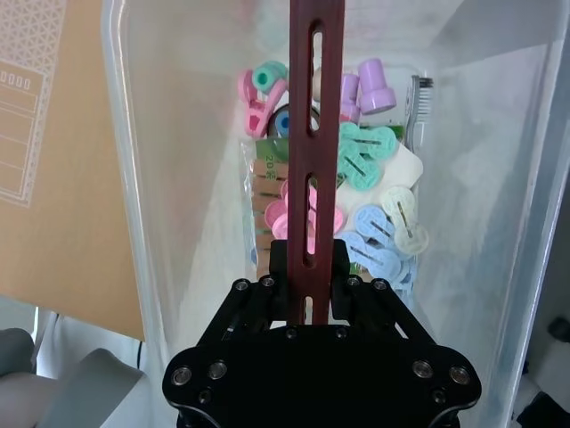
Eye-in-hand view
Input: From the camera's point of view, is the point at column 97, row 300 more than 0.3 m away? Write 1 for yes and 0 for no.
Output: 1
Input: how far apart the point at column 40, row 137 and the point at column 66, row 31
Output: 0.132 m
Input: What's the spatial distance between the point at column 35, row 219 and the point at column 97, row 300?
Output: 0.133 m
Input: How far is it from the point at column 54, row 161 over to the point at column 119, row 313?
Output: 0.213 m
Input: Depth of the point at column 35, row 219 from the viewer?
Output: 0.453 m
